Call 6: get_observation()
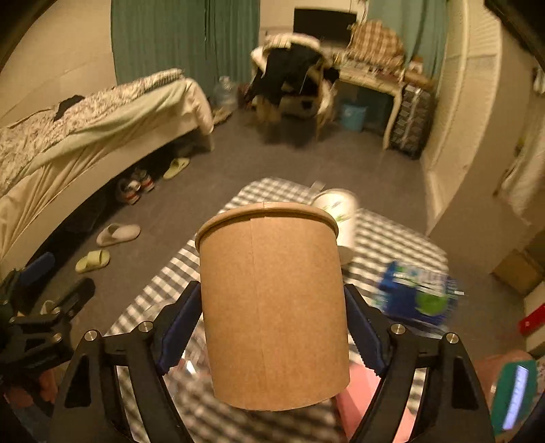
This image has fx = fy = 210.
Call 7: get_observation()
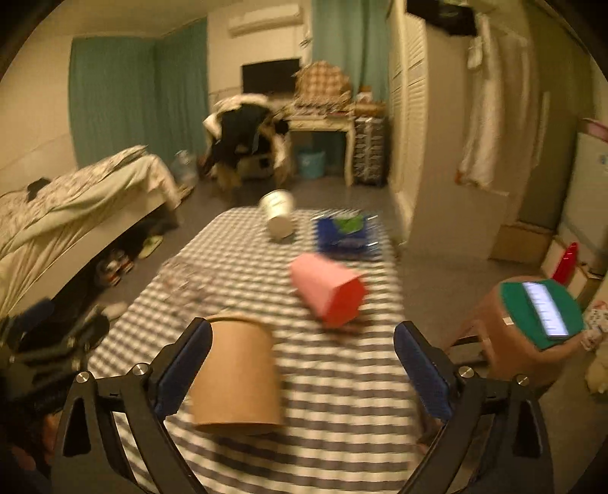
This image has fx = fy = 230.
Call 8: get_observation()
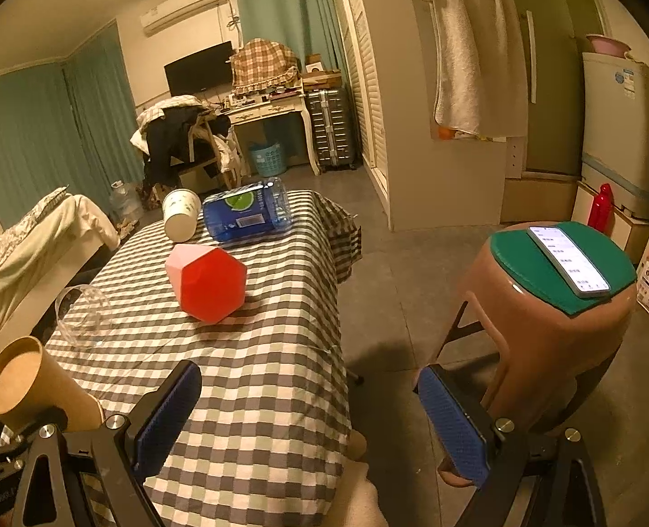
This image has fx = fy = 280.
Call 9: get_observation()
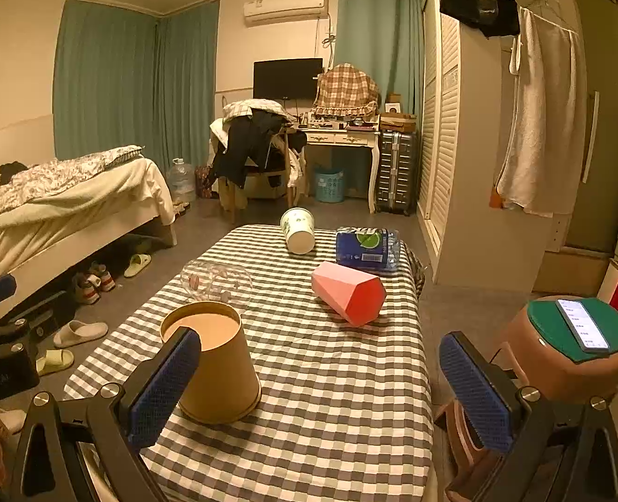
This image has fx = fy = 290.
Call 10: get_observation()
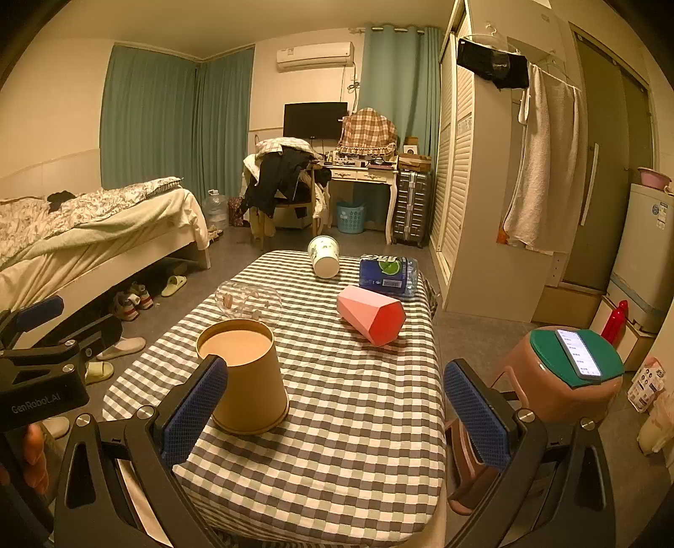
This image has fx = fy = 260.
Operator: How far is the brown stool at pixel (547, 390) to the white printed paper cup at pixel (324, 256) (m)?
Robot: 0.524 m
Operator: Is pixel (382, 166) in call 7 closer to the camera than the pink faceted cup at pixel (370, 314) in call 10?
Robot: no
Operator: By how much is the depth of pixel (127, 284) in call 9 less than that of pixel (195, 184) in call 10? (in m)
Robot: 1.831 m
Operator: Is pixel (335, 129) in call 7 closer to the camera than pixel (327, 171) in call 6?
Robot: no
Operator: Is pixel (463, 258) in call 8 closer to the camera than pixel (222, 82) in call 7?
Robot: yes
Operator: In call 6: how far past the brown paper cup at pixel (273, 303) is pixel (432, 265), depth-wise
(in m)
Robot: 0.189 m
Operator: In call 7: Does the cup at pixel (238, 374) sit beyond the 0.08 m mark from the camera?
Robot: yes
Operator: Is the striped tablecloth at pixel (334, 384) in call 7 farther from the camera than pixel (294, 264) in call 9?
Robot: no
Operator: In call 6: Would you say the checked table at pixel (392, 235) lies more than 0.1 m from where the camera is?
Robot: yes
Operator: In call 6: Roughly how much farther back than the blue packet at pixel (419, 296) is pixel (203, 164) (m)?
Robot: 1.241 m
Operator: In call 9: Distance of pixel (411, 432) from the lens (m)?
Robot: 0.207 m
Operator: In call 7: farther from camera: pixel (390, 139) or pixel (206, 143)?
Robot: pixel (206, 143)
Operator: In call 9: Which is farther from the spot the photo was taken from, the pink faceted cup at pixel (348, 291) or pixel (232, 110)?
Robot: pixel (232, 110)
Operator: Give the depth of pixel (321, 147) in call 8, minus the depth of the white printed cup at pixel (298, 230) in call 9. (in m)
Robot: 1.645 m
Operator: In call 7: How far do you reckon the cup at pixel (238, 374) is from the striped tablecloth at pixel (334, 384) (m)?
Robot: 0.106 m
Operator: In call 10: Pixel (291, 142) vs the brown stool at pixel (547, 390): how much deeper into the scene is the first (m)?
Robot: 1.362 m
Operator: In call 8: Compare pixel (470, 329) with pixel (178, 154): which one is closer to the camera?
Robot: pixel (470, 329)
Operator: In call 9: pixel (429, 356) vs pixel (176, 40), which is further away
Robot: pixel (176, 40)
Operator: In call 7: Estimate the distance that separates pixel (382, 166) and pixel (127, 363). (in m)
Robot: 2.384 m
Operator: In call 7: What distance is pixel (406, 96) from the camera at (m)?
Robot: 1.370 m
